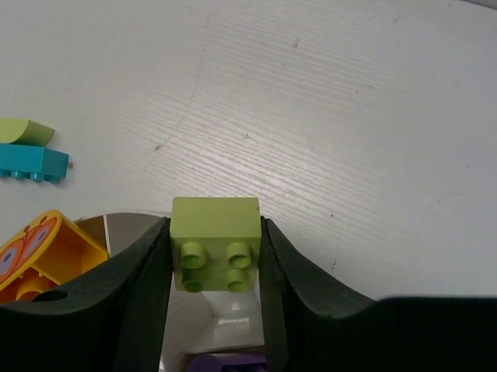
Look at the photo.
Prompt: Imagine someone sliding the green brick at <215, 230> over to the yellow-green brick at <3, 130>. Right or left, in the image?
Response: Left.

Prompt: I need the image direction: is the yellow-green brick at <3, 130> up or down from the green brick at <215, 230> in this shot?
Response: Up.

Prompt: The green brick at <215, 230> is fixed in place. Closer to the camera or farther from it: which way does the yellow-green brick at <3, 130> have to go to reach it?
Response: Closer.

